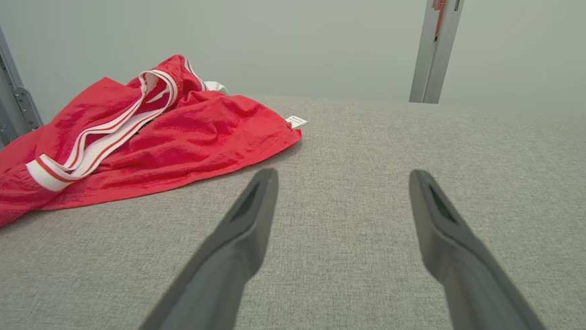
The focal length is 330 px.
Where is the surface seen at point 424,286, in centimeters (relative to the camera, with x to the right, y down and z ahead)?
(8.8, 8.2, 21.0)

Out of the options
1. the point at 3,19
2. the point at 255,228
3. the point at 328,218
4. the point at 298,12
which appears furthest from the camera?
the point at 3,19

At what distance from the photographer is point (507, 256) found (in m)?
0.223

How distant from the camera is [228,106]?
0.369 metres

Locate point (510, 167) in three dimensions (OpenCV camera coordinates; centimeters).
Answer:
(22.4, 0.2, 31.0)

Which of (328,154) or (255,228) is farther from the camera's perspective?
(328,154)

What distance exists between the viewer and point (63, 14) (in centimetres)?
77.2

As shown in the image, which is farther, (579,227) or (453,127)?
(453,127)

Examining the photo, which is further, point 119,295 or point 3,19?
point 3,19

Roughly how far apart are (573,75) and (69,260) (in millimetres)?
989

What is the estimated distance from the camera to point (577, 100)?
2.386ft

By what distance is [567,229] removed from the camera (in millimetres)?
239

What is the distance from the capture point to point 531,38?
0.669m

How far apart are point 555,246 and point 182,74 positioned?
392 mm

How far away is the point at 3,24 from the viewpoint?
798 millimetres

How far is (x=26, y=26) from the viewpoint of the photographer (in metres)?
0.795

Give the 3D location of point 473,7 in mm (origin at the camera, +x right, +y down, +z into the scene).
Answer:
(390, -342, 655)

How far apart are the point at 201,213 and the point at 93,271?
3.13 inches

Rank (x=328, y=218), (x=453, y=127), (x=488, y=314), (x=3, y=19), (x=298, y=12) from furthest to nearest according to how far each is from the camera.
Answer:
(x=3, y=19)
(x=298, y=12)
(x=453, y=127)
(x=328, y=218)
(x=488, y=314)

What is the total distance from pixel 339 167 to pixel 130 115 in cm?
22.0

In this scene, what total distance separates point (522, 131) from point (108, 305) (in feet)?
1.510

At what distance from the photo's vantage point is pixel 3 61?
84.0 centimetres

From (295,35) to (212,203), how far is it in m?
0.563
